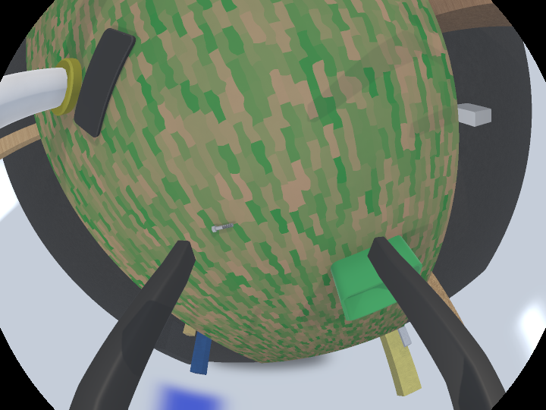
[request] The point at 215,92 further away than the bin @ 365,277? (yes/no)
[reply] no
[request] What is the depth value of the point at 189,172 in meters? Number only.
[reply] 0.200
[request] Say which is nearer to the lens: the point at 398,79 or the point at 94,253.
[reply] point at 398,79
[request] Check which of the point at 134,281 and the bolt @ 221,227 is farther from the camera.
[reply] point at 134,281
[request] Tell me the distance from the viewpoint to the phone @ 108,83. Use meters. Number only.
[reply] 0.125
[request] Quick check: how far is the phone @ 108,83 from the bolt @ 221,227 in meters? Number only.
[reply] 0.243
